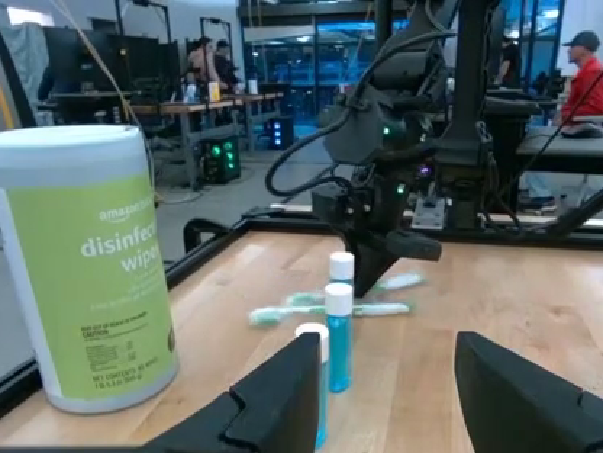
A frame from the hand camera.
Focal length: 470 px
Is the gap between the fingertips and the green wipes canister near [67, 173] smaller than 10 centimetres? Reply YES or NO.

NO.

